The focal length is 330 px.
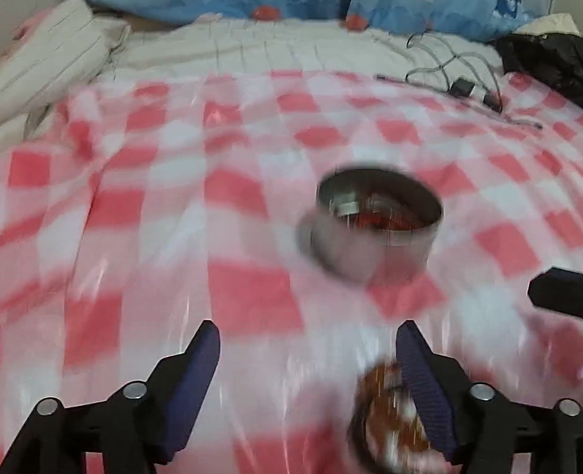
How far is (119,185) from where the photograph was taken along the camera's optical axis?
0.893 ft

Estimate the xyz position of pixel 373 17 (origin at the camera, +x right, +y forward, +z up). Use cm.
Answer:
(22.9, 76.9, 64.2)

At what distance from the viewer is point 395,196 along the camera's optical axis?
27.7 centimetres

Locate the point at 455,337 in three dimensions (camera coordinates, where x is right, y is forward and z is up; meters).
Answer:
(0.108, 0.189, -0.067)

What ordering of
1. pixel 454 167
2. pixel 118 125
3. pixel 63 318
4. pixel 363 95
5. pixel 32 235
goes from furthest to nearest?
1. pixel 363 95
2. pixel 118 125
3. pixel 454 167
4. pixel 32 235
5. pixel 63 318

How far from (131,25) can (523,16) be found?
56.92 inches

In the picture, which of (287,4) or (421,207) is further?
(287,4)

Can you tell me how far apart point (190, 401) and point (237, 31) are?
869 millimetres

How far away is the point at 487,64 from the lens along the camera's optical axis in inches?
28.07

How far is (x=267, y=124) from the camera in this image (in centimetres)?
40.9

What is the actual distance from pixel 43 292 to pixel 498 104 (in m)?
0.847

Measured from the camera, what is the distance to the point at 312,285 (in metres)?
0.219

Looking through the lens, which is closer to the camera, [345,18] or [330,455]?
[330,455]

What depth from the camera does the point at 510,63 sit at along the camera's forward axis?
630 millimetres

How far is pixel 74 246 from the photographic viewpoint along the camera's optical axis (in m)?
0.202

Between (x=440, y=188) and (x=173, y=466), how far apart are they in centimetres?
32.5

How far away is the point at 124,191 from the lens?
0.262 metres
